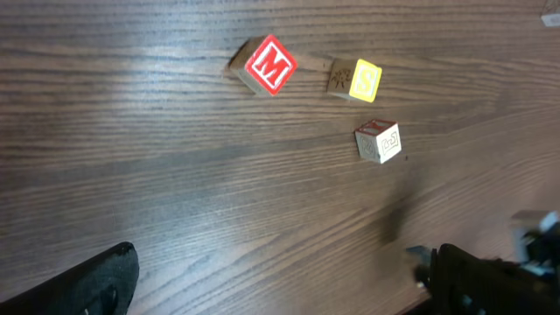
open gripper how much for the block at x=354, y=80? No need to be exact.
Approx. 4cm
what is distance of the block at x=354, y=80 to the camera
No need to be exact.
Approx. 23cm
